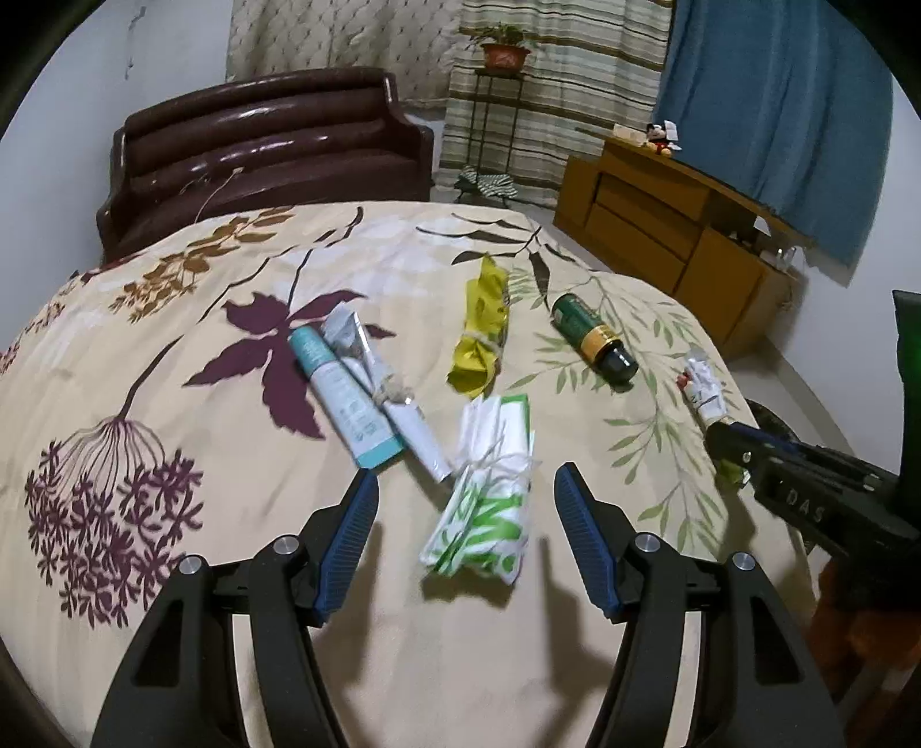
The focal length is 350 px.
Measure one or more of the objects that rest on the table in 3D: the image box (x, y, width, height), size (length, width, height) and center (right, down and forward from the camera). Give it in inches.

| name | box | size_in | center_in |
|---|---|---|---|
| green white wrapped package | [420, 395, 114, 190] | [2.5, 1.2, 1.5] | [0.3, 1.7, 4.9] |

